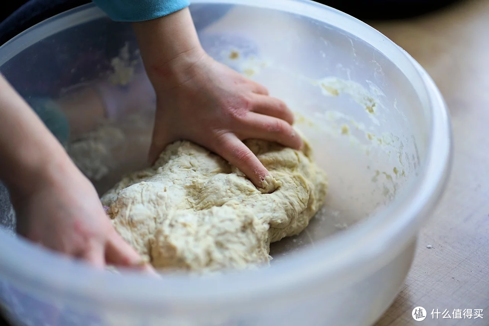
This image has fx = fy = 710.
the dough measured length (centimetres): 17.0
distance camera to the dough (centimetres): 55.2
